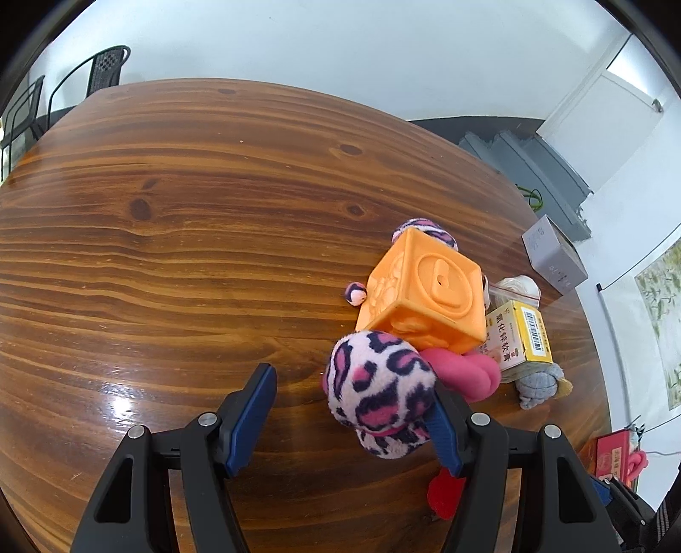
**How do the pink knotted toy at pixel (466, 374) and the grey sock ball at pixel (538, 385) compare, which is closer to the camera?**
The closer one is the pink knotted toy.

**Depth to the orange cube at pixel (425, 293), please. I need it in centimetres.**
Close to 11.8 cm.

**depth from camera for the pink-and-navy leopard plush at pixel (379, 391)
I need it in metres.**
0.089 m or so.

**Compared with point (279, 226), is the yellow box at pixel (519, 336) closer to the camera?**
Yes

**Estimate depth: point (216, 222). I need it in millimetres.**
The camera is 160 mm from point (216, 222).

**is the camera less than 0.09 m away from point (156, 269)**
No

